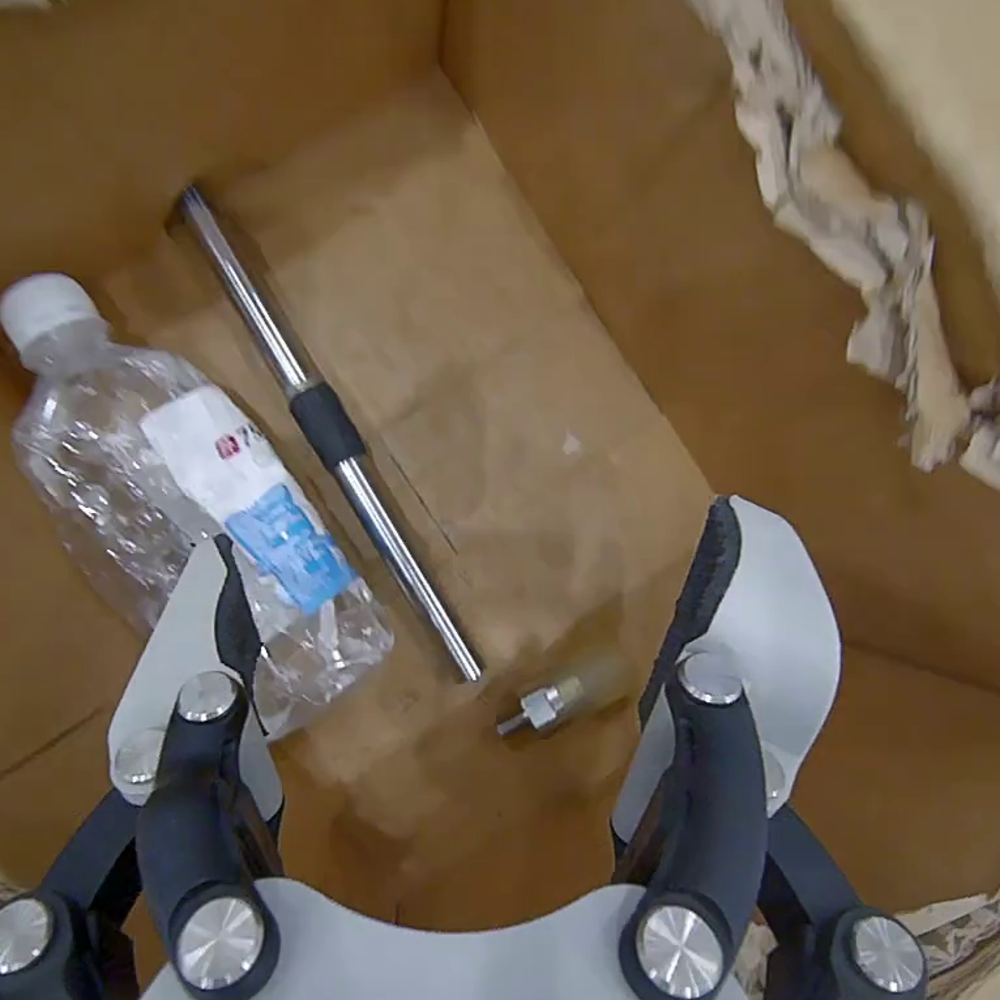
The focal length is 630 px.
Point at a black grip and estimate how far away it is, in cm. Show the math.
Pixel: (317, 410)
Edges: (306, 389), (346, 458)
Size in the image = √((346 - 306)² + (458 - 389)²) = 80 px
Real size ≈ 3.2 cm
Depth = focal length · real size / size in the image = 630 · 3.2 / 80 = 25.2 cm
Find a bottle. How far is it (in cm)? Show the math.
Pixel: (142, 464)
Edges: (5, 294), (331, 699)
Size in the image = √((331 - 5)² + (699 - 294)²) = 520 px
Real size ≈ 19.0 cm
Depth = focal length · real size / size in the image = 630 · 19.0 / 520 = 23.0 cm
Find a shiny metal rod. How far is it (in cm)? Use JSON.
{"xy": [282, 353], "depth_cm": 25.4}
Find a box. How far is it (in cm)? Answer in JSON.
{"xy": [973, 272], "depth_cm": 12.1}
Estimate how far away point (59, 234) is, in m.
0.217
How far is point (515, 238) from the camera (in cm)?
27.3
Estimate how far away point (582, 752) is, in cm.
27.9
